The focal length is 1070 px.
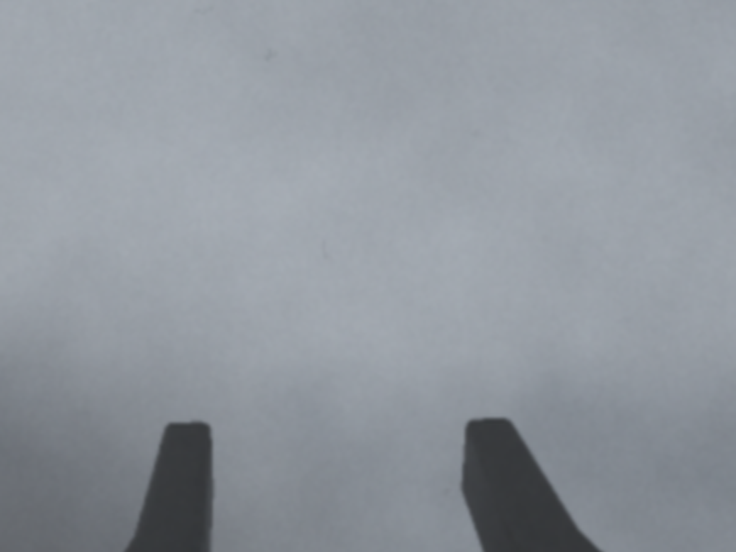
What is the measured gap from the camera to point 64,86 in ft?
0.60

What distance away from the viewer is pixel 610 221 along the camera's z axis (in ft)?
0.61

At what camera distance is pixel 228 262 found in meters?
0.18

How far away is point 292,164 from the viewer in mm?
184
